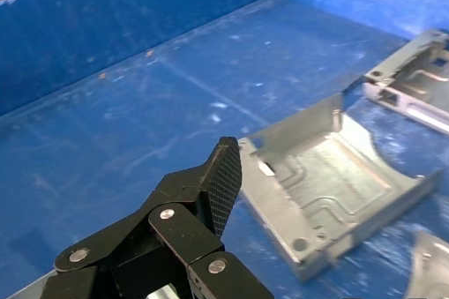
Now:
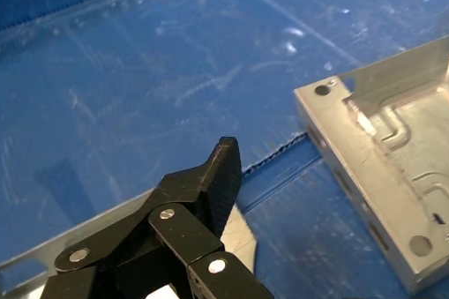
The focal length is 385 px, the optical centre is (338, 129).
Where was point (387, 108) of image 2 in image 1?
[289, 155]
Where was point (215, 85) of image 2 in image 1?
[156, 155]
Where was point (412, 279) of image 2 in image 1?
[296, 268]
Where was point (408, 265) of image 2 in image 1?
[291, 258]
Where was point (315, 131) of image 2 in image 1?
hidden
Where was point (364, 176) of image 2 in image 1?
[264, 205]
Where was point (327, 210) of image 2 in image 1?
[244, 235]
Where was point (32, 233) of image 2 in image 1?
[11, 287]
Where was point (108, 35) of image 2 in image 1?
[63, 125]
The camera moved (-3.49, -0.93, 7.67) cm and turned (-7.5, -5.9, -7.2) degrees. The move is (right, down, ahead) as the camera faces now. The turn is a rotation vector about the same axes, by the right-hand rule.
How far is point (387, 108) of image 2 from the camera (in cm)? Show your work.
Match in image 1: (289, 155)
Lens distortion: small
Corrected for the turn = (289, 155) rotated by (7.5, 5.9, 7.2) degrees = (329, 101)
Parallax in x = 329 − 387 = -58 px
Pixels from centre = 329 − 338 = -9 px
Depth = (focal length × move right − pixels from centre × move ahead) / parallax = (385 × (-3.49) − (-9) × 7.67) / (-58) = (-1343.65 − (-69.03)) / (-58) = -1274.62 / (-58) = 22.0 cm
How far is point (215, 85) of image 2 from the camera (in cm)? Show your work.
Match in image 1: (156, 155)
Lens distortion: small
Corrected for the turn = (156, 155) rotated by (7.5, 5.9, 7.2) degrees = (203, 85)
Parallax in x = 203 − 215 = -12 px
Pixels from centre = 203 − 338 = -135 px
Depth = (focal length × move right − pixels from centre × move ahead) / parallax = (385 × (-3.49) − (-135) × 7.67) / (-12) = (-1343.65 − (-1035.45)) / (-12) = -308.2 / (-12) = 25.7 cm
